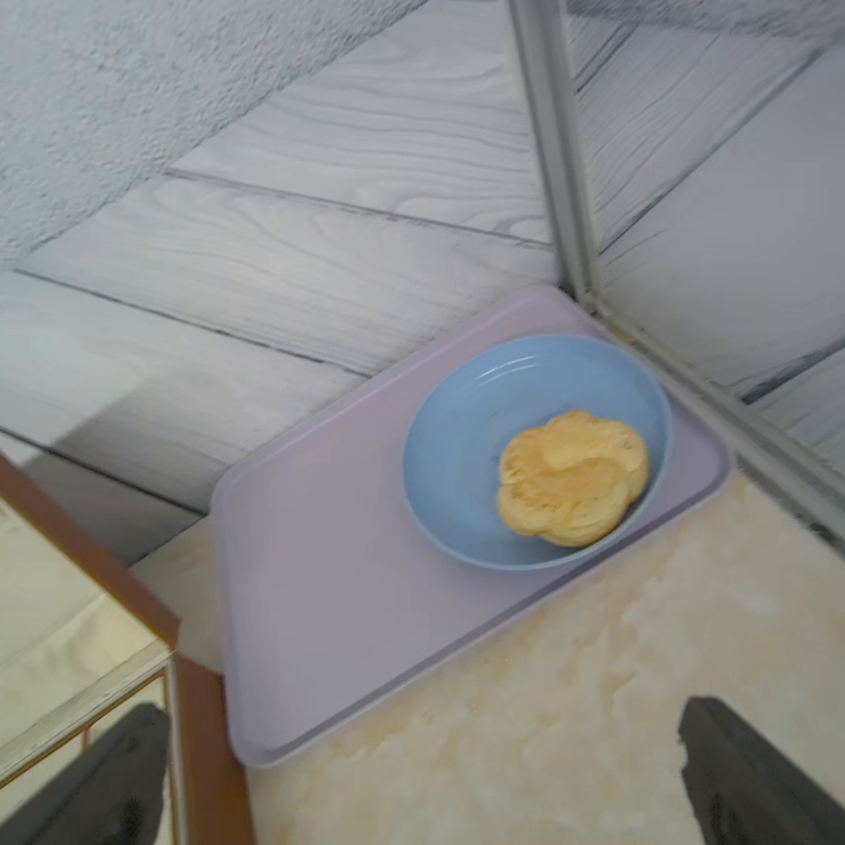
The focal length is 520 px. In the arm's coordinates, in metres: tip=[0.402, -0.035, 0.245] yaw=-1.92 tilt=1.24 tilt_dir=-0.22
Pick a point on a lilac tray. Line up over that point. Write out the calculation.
Lilac tray: at (329, 586)
Where the gripper would land: below the picture
Gap right in the picture ≈ -0.160 m
Gap up in the picture ≈ 0.151 m
Picture right, in the arm's axes = (cos(yaw), sin(yaw)) = (cos(-1.92), sin(-1.92)) = (-0.342, -0.940)
Picture up, in the arm's axes = (-sin(yaw), cos(yaw)) = (0.940, -0.342)
Move = gap right × picture right + gap up × picture up = -0.160 × (-0.342, -0.940) + 0.151 × (0.940, -0.342) = (0.197, 0.099) m
Goal = tip + move = (0.402, -0.035) + (0.197, 0.099) = (0.599, 0.064) m
Distance to move = √(0.197² + 0.099²) = 0.220 m
Lined up to begin with (within 0.02 m)? 0.220 ≥ 0.02, so no
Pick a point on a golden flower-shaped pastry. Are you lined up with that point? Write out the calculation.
Golden flower-shaped pastry: at (571, 475)
Where the gripper would land: below the picture
Gap right in the picture ≈ 0.029 m
Gap up in the picture ≈ 0.174 m
Picture right, in the arm's axes = (cos(yaw), sin(yaw)) = (cos(-1.92), sin(-1.92)) = (-0.342, -0.940)
Picture up, in the arm's axes = (-sin(yaw), cos(yaw)) = (0.940, -0.342)
Move = gap right × picture right + gap up × picture up = 0.029 × (-0.342, -0.940) + 0.174 × (0.940, -0.342) = (0.154, -0.087) m
Goal = tip + move = (0.402, -0.035) + (0.154, -0.087) = (0.556, -0.122) m
Distance to move = √(0.154² + (-0.087)²) = 0.177 m
Lined up (within 0.02 m)? 0.177 ≥ 0.02, so no
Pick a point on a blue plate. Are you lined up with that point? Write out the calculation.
Blue plate: at (458, 432)
Where the gripper would land: below the picture
Gap right in the picture ≈ -0.052 m
Gap up in the picture ≈ 0.253 m
Picture right, in the arm's axes = (cos(yaw), sin(yaw)) = (cos(-1.92), sin(-1.92)) = (-0.342, -0.940)
Picture up, in the arm's axes = (-sin(yaw), cos(yaw)) = (0.940, -0.342)
Move = gap right × picture right + gap up × picture up = -0.052 × (-0.342, -0.940) + 0.253 × (0.940, -0.342) = (0.256, -0.038) m
Goal = tip + move = (0.402, -0.035) + (0.256, -0.038) = (0.658, -0.073) m
Distance to move = √(0.256² + (-0.038)²) = 0.259 m
Lined up (within 0.02 m)? 0.259 ≥ 0.02, so no
